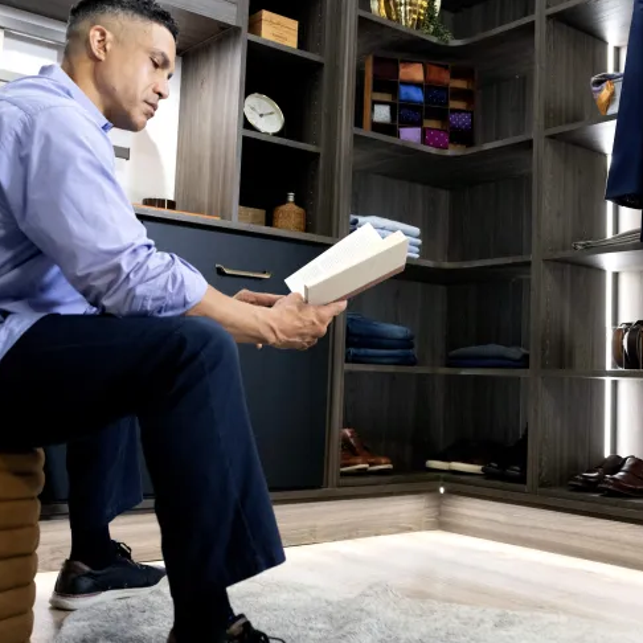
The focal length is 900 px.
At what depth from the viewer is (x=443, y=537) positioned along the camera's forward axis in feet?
9.88

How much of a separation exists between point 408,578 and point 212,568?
1130 millimetres

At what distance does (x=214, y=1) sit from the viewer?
109 inches

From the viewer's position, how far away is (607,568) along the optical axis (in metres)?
2.55

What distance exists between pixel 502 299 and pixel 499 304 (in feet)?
0.08

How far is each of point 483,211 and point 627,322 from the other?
3.18ft

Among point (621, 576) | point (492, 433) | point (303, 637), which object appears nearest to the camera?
point (303, 637)

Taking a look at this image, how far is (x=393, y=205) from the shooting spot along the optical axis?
3.71m

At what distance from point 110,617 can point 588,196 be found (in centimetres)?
213

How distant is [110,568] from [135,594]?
0.08 meters

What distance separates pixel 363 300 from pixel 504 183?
0.76 metres

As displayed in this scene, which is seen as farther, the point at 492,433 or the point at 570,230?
the point at 492,433

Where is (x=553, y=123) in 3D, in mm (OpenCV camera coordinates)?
(790, -673, 3027)

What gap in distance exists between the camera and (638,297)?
3.19m

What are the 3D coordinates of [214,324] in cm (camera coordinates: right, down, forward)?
(-16, 0, 137)

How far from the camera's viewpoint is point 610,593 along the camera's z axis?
2209 mm

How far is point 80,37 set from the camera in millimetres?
1708

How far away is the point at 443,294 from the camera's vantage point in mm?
3840

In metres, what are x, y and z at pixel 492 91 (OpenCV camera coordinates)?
(0.72, -0.97, 3.77)

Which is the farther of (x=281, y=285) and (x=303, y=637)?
(x=281, y=285)

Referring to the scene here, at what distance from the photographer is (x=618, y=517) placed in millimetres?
2607

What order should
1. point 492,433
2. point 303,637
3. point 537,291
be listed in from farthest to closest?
point 492,433, point 537,291, point 303,637

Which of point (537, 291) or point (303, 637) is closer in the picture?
point (303, 637)
